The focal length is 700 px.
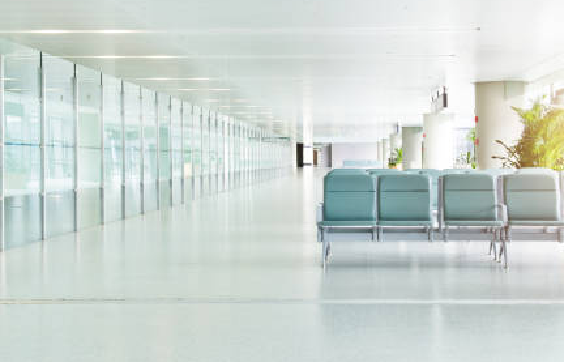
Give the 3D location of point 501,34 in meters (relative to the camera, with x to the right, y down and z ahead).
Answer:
(4.00, -2.66, 12.87)

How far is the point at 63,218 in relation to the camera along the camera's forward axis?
17.7 metres

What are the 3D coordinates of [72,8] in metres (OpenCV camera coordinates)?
(-2.96, -2.44, 9.86)

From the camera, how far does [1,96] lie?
1082cm

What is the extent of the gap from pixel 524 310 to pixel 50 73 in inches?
516

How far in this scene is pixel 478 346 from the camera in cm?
460

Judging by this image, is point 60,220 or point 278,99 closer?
point 60,220

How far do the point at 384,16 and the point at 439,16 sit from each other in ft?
2.82

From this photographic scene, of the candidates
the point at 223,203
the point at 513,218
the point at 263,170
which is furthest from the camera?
the point at 263,170

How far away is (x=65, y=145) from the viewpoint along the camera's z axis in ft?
49.1

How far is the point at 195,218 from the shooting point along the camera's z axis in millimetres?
15729

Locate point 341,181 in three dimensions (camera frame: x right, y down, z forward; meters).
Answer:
(0.70, 0.00, 8.32)

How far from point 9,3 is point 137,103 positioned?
38.0 feet

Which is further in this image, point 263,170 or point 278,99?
point 263,170

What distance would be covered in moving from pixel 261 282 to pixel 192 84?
13.0 metres

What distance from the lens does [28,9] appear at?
9.76m

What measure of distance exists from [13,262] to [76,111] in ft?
19.4

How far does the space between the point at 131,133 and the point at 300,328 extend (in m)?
14.8

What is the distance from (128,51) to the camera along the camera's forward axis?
13681 millimetres

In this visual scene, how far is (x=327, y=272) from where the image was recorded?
7.80 m

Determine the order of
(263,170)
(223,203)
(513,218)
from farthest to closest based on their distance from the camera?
(263,170), (223,203), (513,218)

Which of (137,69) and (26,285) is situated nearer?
(26,285)

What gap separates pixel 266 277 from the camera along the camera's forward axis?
7.49 m
